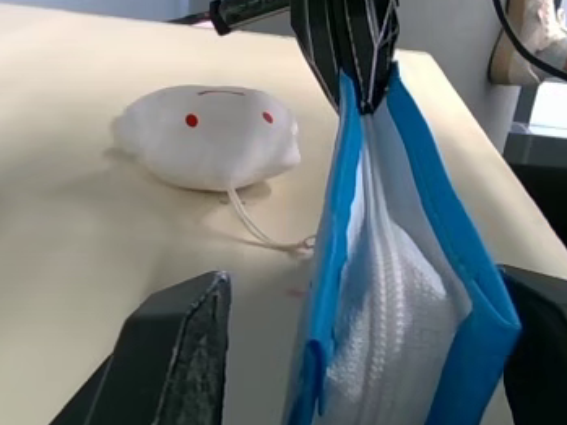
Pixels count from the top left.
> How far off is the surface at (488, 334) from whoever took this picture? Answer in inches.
3.0
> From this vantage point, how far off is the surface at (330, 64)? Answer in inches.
8.0
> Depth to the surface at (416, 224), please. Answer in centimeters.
10.6
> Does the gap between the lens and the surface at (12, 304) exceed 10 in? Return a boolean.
false
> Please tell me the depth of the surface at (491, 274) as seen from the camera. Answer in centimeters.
8.4
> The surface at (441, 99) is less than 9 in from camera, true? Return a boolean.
false
